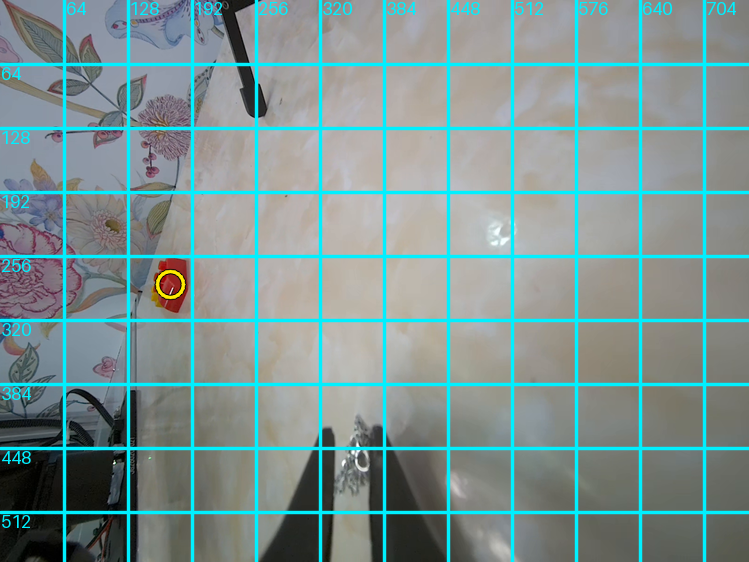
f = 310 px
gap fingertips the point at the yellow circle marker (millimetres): 289
